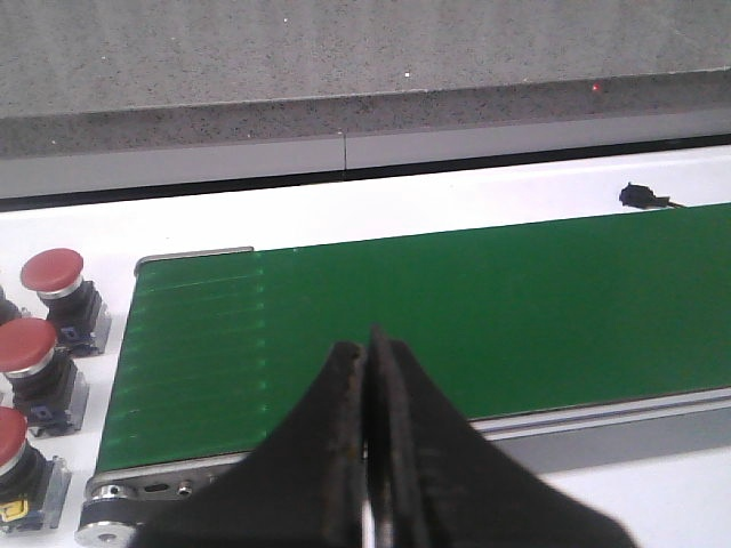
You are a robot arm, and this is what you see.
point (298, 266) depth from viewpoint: 38.2 centimeters
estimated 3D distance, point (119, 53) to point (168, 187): 14.4 centimeters
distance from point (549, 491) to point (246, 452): 24.6 centimeters
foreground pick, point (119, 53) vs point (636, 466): point (636, 466)
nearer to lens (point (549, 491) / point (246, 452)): point (549, 491)
